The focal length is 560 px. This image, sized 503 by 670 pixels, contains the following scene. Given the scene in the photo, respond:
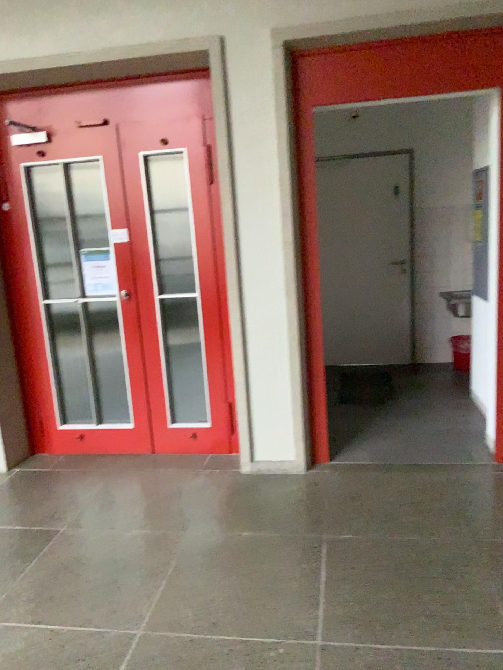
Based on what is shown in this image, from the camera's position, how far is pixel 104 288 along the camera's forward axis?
358 cm

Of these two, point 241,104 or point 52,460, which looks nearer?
point 241,104

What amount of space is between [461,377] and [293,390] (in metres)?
2.12

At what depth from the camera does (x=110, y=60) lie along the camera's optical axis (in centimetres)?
304

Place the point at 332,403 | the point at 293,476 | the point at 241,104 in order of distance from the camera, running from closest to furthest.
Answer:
1. the point at 241,104
2. the point at 293,476
3. the point at 332,403

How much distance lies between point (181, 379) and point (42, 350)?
94 cm

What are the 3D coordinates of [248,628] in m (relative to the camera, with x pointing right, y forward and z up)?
(-0.01, 2.09, -1.13)

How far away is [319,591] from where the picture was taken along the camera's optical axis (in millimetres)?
2254

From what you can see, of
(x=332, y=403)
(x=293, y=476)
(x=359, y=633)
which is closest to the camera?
(x=359, y=633)

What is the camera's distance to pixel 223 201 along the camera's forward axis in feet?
10.3

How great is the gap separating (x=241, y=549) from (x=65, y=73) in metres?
2.69

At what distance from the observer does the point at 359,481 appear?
3176 mm

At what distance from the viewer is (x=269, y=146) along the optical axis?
3.01 m

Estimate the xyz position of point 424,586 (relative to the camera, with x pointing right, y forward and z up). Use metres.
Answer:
(0.70, 2.24, -1.04)

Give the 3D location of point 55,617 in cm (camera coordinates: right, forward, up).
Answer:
(-78, 221, -115)

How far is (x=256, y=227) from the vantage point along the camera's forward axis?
3.11 m

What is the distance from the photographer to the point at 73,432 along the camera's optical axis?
3.80 m

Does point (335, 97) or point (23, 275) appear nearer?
point (335, 97)

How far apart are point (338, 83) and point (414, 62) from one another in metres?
0.40

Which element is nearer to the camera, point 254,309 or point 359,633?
point 359,633

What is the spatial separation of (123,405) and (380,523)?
1.84 metres

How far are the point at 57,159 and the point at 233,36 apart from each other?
51.9 inches

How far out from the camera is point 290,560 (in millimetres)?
2477
